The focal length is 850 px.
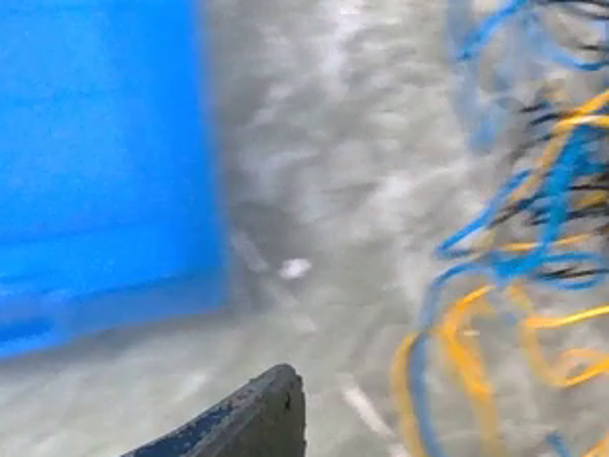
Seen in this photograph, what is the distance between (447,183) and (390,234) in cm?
2.9

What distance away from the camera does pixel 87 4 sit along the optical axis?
12.18 inches

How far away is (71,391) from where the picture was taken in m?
0.259

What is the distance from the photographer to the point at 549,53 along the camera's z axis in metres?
0.325

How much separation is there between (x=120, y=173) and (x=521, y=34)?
0.521ft

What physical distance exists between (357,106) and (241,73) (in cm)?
4.1

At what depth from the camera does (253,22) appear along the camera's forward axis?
318 millimetres

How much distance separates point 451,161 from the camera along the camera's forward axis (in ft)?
0.987

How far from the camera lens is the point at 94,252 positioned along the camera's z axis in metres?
0.214

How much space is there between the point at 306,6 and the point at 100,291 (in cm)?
15.3

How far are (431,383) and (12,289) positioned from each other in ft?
0.406

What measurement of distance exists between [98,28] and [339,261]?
112 mm

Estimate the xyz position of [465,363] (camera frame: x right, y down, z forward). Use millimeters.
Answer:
(52, 44, 269)

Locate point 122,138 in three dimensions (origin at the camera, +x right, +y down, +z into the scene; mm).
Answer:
(-55, -28, 289)

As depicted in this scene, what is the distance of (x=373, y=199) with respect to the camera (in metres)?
0.292

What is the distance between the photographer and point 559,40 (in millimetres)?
328

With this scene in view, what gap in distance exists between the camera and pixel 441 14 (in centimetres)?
32.8

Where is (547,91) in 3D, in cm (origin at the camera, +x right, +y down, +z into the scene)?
(9.3, -5.3, 31.8)
